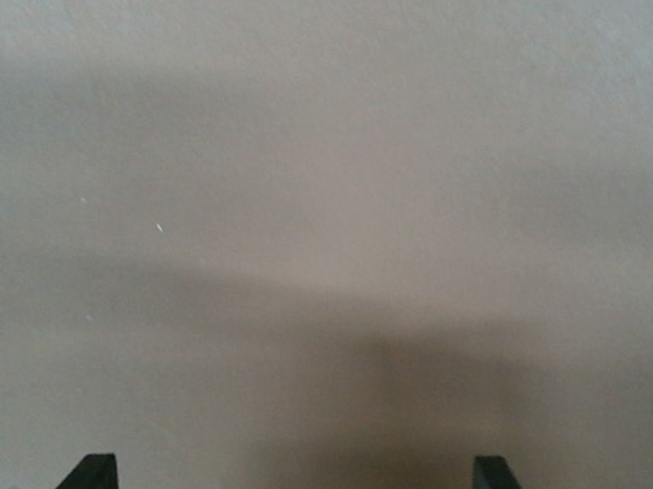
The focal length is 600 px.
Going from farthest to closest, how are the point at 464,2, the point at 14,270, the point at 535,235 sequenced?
the point at 14,270 → the point at 535,235 → the point at 464,2

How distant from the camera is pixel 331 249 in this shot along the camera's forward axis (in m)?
0.269

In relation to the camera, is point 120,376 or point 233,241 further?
point 120,376

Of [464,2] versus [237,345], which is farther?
[237,345]

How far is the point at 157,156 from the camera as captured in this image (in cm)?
26.2

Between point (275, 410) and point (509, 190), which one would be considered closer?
point (509, 190)

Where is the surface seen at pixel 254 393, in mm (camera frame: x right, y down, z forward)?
(-35, 73, 293)

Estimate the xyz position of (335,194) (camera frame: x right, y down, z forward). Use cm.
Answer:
(0.4, -2.1, 26.2)

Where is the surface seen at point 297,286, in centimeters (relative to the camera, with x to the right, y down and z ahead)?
(-1.3, 1.9, 27.5)

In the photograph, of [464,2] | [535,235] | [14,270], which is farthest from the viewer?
[14,270]

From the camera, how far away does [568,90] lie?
24.3cm

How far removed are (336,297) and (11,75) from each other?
16.9cm

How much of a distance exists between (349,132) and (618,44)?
0.111m

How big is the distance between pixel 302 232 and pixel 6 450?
19.9cm

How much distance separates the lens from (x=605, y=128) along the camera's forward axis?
24.6cm

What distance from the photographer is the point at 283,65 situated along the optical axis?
0.248 meters

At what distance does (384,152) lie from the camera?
0.255 metres

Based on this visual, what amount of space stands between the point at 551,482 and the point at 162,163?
24.2cm

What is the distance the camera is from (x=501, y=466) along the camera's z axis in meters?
0.141

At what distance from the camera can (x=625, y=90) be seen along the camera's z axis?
0.242 meters

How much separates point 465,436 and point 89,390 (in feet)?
0.617

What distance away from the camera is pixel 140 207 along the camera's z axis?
26.9cm

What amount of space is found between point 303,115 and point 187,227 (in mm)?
72
